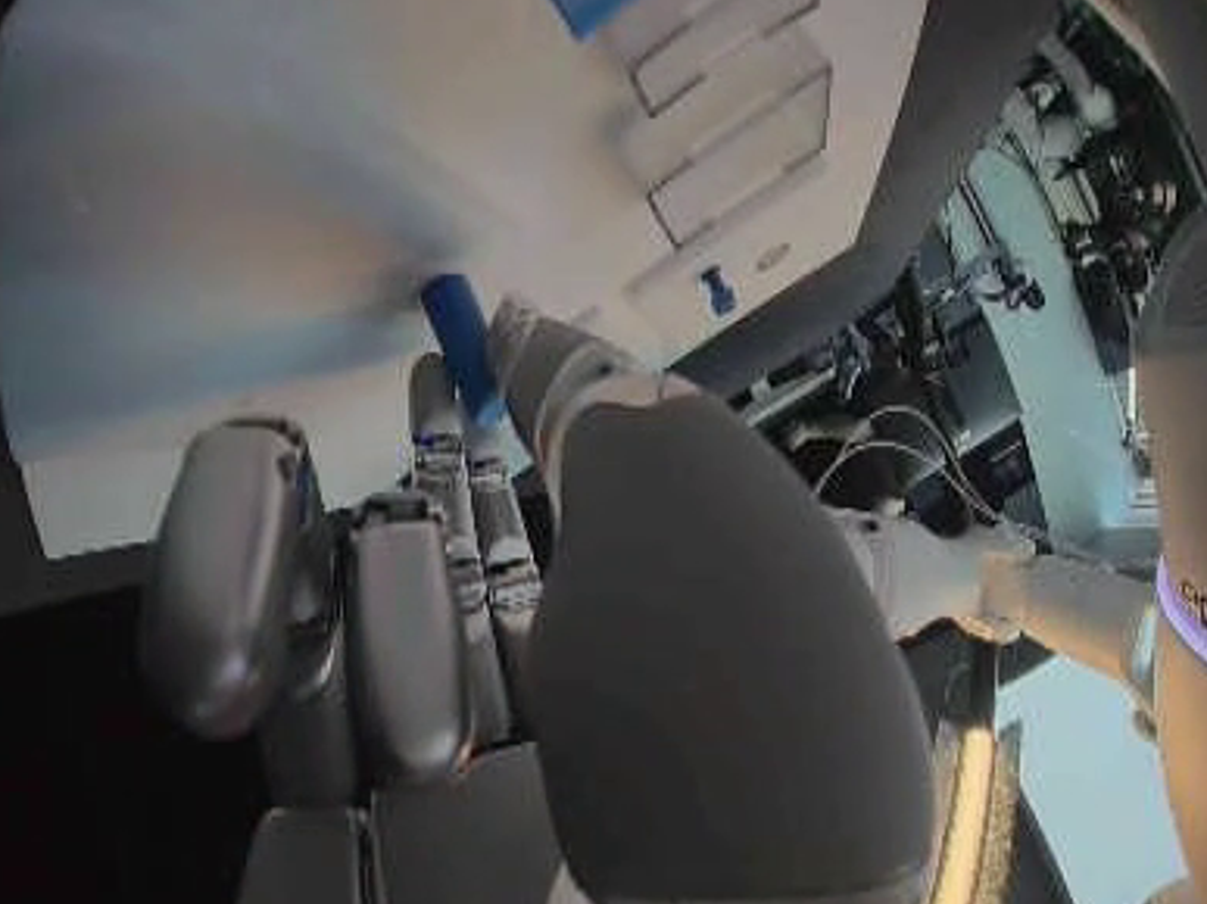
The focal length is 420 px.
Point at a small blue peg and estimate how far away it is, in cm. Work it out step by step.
Pixel: (463, 341)
Endpoints: (440, 275), (490, 425)
Size in the image = sqrt((490 - 440)**2 + (425 - 275)**2) = 158 px
True size ~ 4.5 cm
Depth = focal length * true size / size in the image = 420 * 4.5 / 158 = 12.0 cm
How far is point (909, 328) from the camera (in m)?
0.567
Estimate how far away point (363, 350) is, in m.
0.146
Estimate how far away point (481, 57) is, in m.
0.075
